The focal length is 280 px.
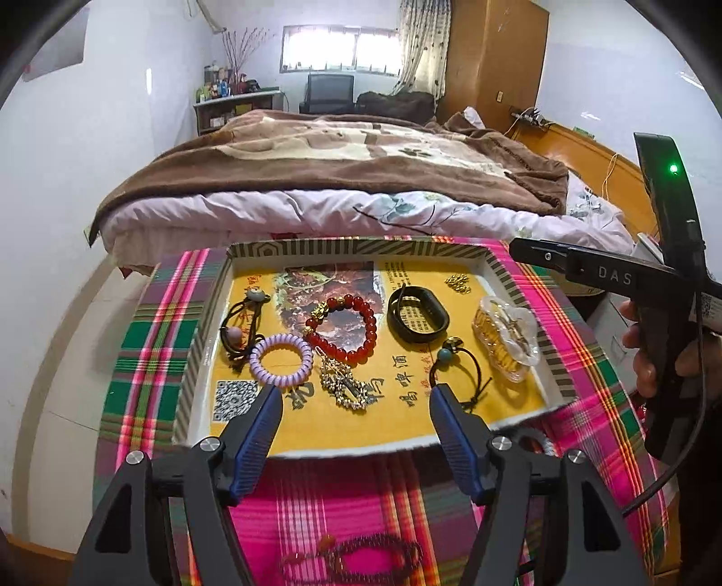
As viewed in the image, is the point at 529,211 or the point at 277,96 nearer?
the point at 529,211

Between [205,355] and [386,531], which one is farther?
[205,355]

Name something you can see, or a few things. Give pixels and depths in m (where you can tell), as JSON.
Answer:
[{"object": "purple spiral hair tie", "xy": [281, 359]}, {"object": "dark bead bracelet", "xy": [357, 557]}, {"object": "rhinestone clip", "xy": [345, 386], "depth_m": 0.218}, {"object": "red bead bracelet", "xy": [343, 327]}, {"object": "shallow tray", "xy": [361, 248], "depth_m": 0.320}, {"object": "black band", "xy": [418, 316]}]

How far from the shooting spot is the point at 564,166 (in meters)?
0.935

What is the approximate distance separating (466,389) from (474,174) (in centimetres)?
94.8

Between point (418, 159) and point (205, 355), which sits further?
point (418, 159)

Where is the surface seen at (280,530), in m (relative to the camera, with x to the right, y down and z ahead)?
(-0.052, 0.144, 0.140)

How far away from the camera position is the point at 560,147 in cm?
119.4

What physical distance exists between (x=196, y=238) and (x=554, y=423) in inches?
28.68

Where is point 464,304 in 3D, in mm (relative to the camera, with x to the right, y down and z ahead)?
(121, -13, 300)

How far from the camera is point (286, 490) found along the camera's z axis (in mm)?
161

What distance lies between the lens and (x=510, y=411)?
0.211 metres

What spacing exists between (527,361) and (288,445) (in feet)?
0.673

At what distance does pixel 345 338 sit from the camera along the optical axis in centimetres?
25.1

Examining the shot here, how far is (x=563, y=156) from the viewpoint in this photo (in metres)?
1.188

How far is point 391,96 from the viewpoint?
6.157 feet

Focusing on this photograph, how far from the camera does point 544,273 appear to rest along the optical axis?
374 millimetres

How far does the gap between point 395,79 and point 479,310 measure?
2.779 meters
